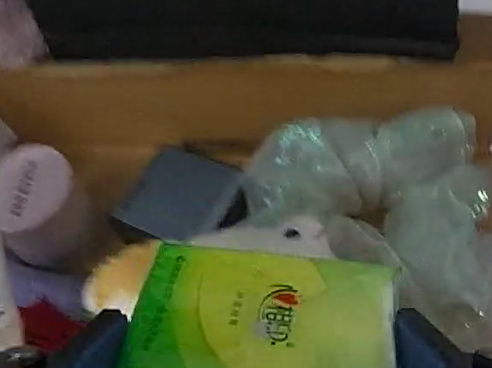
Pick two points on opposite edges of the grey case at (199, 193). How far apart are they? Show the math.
Physical span: about 6.4 cm
Edges: (126, 195), (243, 193)
Span in the image = sqrt((243 - 126)^2 + (195 - 193)^2) = 117 px
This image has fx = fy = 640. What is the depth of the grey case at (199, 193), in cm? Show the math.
Depth = focal length * physical span / span in the image = 640 * 6.4 / 117 = 35.0 cm
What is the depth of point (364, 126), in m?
0.313
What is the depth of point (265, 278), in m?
0.143
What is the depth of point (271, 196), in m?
0.296
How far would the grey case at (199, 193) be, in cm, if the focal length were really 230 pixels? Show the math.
Depth = focal length * physical span / span in the image = 230 * 6.4 / 117 = 12.6 cm
